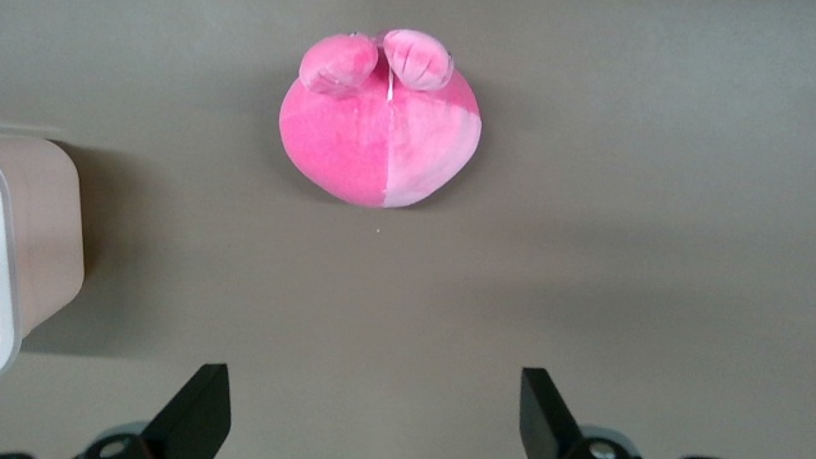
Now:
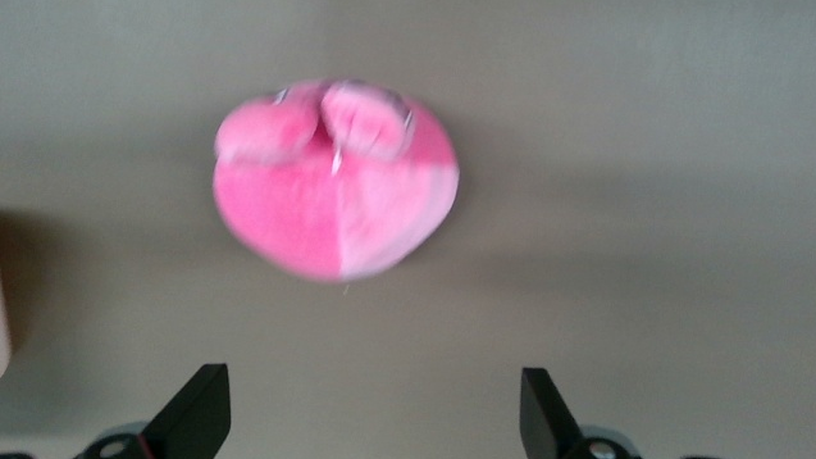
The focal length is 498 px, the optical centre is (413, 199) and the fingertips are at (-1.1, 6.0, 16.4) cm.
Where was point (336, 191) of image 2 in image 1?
[389, 115]
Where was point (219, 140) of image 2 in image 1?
[302, 67]
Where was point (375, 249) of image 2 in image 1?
[415, 173]
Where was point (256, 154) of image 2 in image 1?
[333, 75]
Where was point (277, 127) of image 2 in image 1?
[351, 54]
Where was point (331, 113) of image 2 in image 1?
[391, 47]
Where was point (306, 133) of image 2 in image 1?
[371, 64]
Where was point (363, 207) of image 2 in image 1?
[408, 132]
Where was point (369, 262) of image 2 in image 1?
[408, 185]
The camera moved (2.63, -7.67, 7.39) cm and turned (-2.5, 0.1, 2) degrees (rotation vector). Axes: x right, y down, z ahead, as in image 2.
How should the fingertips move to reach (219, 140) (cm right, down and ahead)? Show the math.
Same point in image 1: (302, 67)
Lens distortion: small
Corrected for the turn = (302, 67) rotated by (2.5, -0.1, -2) degrees = (295, 47)
Parallax in y = 47 - 140 = -93 px
Pixels from centre = 47 - 199 = -152 px
Depth = (focal length * move down - pixels from centre * move ahead) / parallax = (498 * (-7.67) - (-152) * 7.39) / (-93) = (-3819.66 - (-1123.28)) / (-93) = -2696.38 / (-93) = 29.0 cm
Right of the camera = (x - centre x) * depth / focal length = (219 - 413) * 29.0 / 498 = -11.3 cm
Down from the camera = (y - centre y) * depth / focal length = (140 - 199) * 29.0 / 498 = -3.4 cm
From the fingertips = (right, down, depth) - fingertips = (-11.3, -3.4, 29.0) - (-1.1, 6.0, 16.4) = (-10.2, -9.4, 12.6) cm
Between the fingers? no
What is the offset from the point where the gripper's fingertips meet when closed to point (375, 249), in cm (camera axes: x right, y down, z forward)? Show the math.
Same point in image 1: (415, 173)
Lens distortion: small
Corrected for the turn = (415, 173) rotated by (2.5, -0.1, -2) degrees = (413, 151)
Parallax in y = 151 - 249 = -98 px
Pixels from centre = 151 - 199 = -48 px
Depth = (focal length * move down - pixels from centre * move ahead) / parallax = (498 * (-7.67) - (-48) * 7.39) / (-98) = (-3819.66 - (-354.72)) / (-98) = -3464.94 / (-98) = 35.4 cm
Right of the camera = (x - centre x) * depth / focal length = (375 - 413) * 35.4 / 498 = -2.7 cm
Down from the camera = (y - centre y) * depth / focal length = (249 - 199) * 35.4 / 498 = 3.6 cm
From the fingertips = (right, down, depth) - fingertips = (-2.7, 3.6, 35.4) - (-1.1, 6.0, 16.4) = (-1.6, -2.4, 19.0) cm
Between the fingers? no
